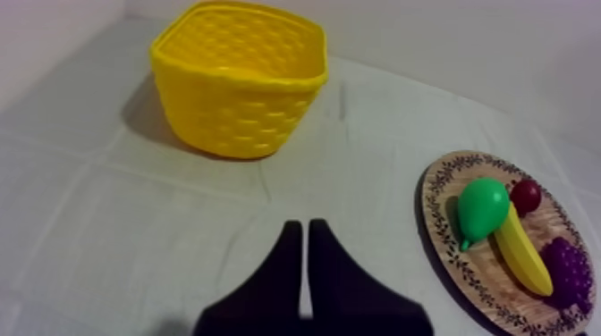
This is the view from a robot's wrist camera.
What's the depth to the surface at x=576, y=42? Use cm. Tell me briefly.
Answer:
56.1 centimeters or so.
From the camera's point of view, which is nearer: the surface at x=559, y=166 or the surface at x=89, y=168? Tell me briefly.
Answer:
That's the surface at x=89, y=168.
What's the z-distance of the surface at x=365, y=222 from the camera? Use cm. Tell me briefly.
Answer:
I'd estimate 37.5 centimeters.
In this photo, does the surface at x=305, y=209 lie less than 90 centimeters from the point the shot was taken from?
Answer:
yes
what is distance between the surface at x=365, y=222 and the surface at x=228, y=256
Use cm. Tell me briefly.
Answer:
Around 15.5 centimeters.
Please determine how far apart the surface at x=559, y=166 and the surface at x=300, y=190 are. Use cm. Tell me briefly.
Answer:
It comes to 60.4 centimeters.
Calculate the distance from the surface at x=305, y=209 to the surface at x=89, y=168. Use cm. Tell me briefly.
Answer:
Just about 24.7 centimeters.
